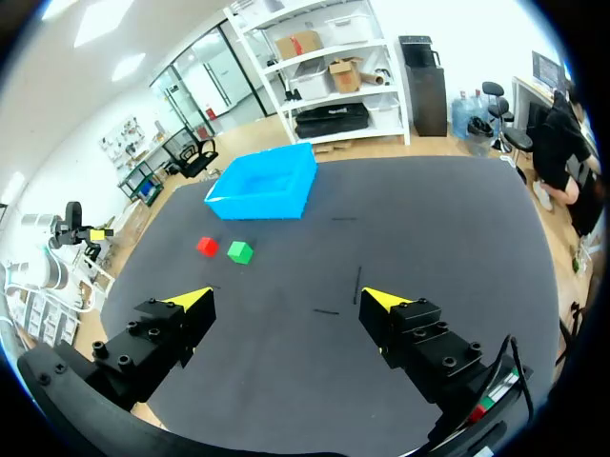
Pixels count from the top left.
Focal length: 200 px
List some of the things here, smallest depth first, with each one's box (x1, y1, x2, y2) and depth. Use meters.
- green cube: [227, 241, 254, 265]; 0.347 m
- red cube: [196, 237, 219, 257]; 0.400 m
- blue plastic bin: [205, 143, 317, 220]; 0.491 m
- cardboard box: [329, 57, 362, 93]; 1.207 m
- white metal shelf: [281, 83, 397, 112]; 1.249 m
- clear plastic storage box: [291, 57, 335, 100]; 1.293 m
- clear plastic storage box: [363, 93, 402, 129]; 1.367 m
- white metal shelf: [297, 127, 405, 144]; 1.577 m
- black bag: [295, 103, 369, 138]; 1.687 m
- black office chair: [176, 138, 218, 178]; 2.342 m

